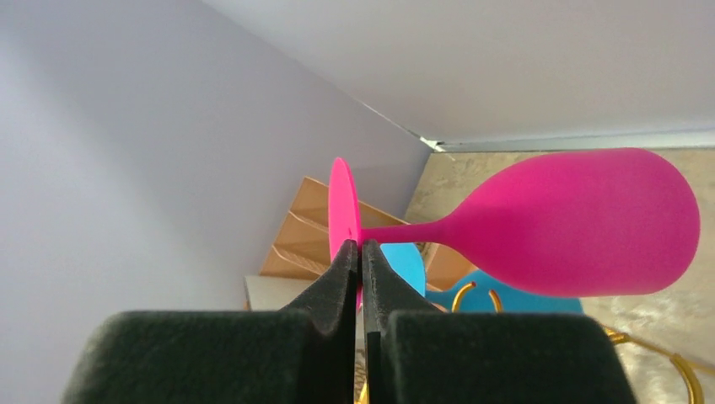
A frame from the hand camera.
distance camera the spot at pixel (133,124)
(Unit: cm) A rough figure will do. 67 centimetres from the camera.
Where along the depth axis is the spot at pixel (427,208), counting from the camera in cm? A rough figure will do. Its depth is about 84 centimetres.
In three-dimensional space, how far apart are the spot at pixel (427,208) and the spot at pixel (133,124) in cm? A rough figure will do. 62 centimetres
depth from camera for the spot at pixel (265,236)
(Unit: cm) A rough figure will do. Approximately 80 centimetres.
